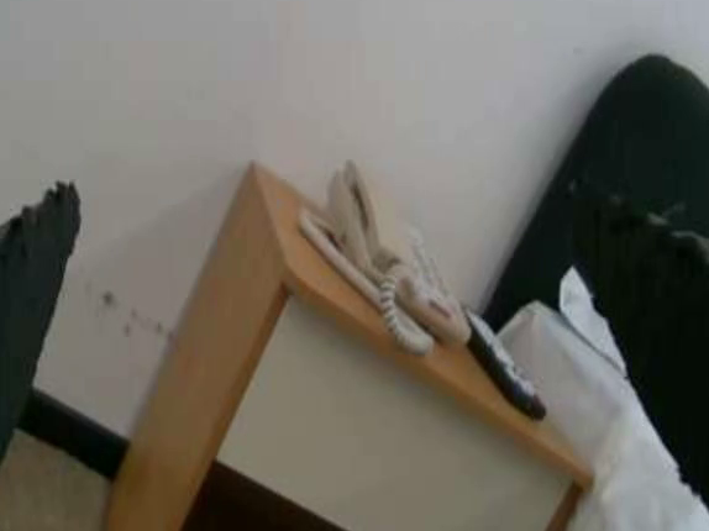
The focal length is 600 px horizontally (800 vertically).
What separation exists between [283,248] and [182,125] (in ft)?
0.999

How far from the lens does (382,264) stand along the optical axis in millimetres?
644

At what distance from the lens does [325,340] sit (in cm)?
57.0

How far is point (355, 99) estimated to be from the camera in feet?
2.790

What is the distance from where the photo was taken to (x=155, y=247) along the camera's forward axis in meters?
0.842

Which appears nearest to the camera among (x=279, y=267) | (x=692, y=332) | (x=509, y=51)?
(x=692, y=332)

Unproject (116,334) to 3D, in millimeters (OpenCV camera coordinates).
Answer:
(-352, 77, 865)

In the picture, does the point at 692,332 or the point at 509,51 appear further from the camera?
the point at 509,51

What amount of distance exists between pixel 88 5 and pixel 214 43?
0.544 feet

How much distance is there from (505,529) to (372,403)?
0.681 feet

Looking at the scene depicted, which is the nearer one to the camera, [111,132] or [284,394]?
[284,394]

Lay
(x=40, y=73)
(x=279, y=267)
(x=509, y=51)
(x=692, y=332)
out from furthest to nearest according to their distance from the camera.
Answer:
(x=509, y=51) → (x=40, y=73) → (x=279, y=267) → (x=692, y=332)

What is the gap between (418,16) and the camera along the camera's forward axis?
83.8 cm

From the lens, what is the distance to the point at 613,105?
3.004 ft

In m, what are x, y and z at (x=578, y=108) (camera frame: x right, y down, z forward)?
(0.332, -0.179, 0.940)

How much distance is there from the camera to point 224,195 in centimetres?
84.4

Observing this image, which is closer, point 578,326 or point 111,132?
point 111,132

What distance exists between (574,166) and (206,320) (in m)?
0.569

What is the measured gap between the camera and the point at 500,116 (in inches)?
35.98

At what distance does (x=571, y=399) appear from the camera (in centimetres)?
77.5

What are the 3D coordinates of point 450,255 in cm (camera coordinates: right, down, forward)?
(14.5, -1.4, 96.1)

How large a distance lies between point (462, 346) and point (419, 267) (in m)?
0.083

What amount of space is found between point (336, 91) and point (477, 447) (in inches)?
15.86
